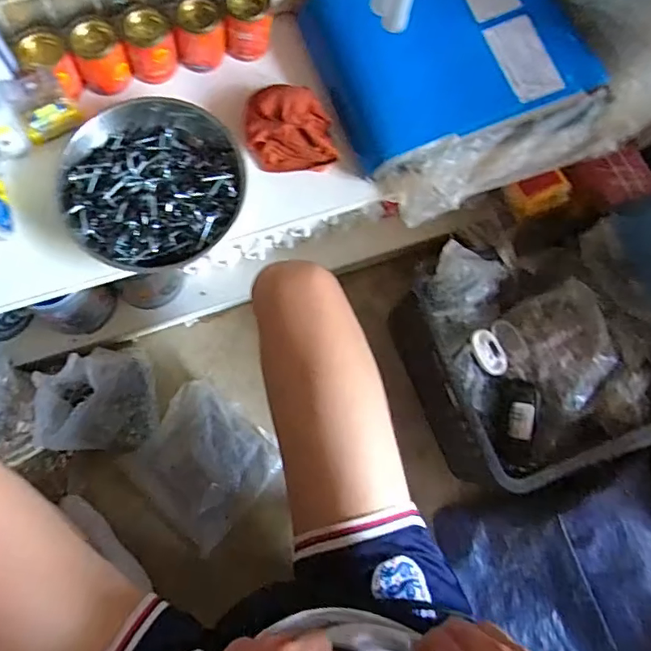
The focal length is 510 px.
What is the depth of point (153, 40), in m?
0.561
